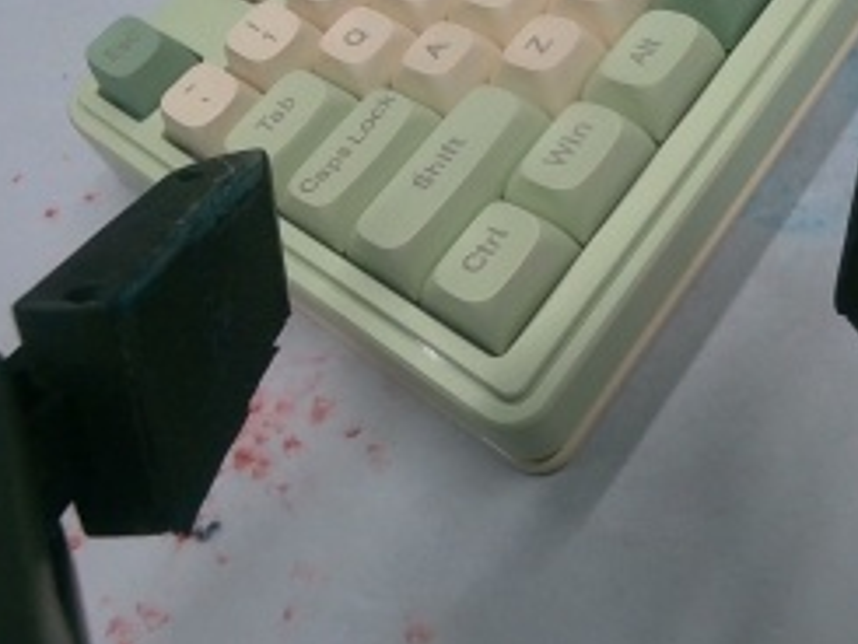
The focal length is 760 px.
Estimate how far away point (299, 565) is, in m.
0.134
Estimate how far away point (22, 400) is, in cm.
6.8
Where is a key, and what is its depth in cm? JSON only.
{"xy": [513, 253], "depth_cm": 12.1}
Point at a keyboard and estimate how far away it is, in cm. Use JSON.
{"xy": [513, 22], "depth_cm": 14.9}
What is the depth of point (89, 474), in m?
0.072
